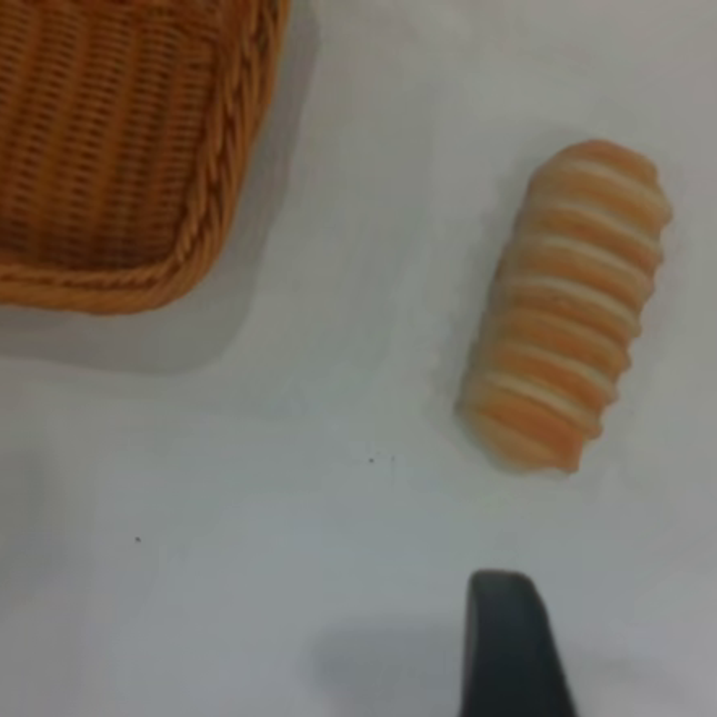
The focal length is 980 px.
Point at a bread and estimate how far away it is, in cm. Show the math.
Position in the image: (565, 310)
Endpoints: (516, 467), (615, 144)
Apparent span = sqrt((615 - 516)**2 + (467 - 144)**2) = 338 px
Actual span ~ 14.6 cm
Distance = focal length * actual span / apparent span = 980 * 14.6 / 338 = 42.3 cm
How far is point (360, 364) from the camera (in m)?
0.432
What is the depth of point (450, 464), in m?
0.423
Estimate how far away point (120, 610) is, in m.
0.405
